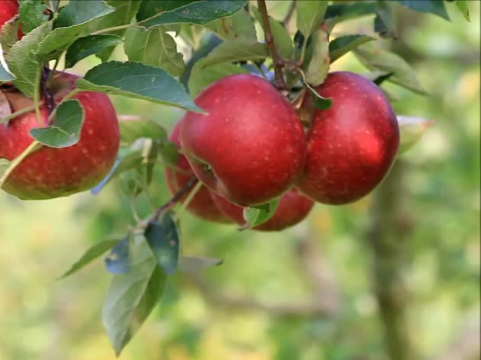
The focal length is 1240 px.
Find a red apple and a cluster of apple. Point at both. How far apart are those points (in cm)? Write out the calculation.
Red apple: pixel (53, 160), depth: about 68.5 cm
Cluster of apple: pixel (283, 148), depth: about 70.0 cm
Offset across the image: about 12.9 cm
Depth offset = 70.0 - 68.5 = 1.5 cm
Total distance = sqrt(offset across the image^2 + depth offset^2) = sqrt(12.9^2 + 1.5^2) = 13.0 cm
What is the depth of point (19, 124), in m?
0.674
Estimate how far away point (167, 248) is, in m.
0.808
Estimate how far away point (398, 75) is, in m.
0.830
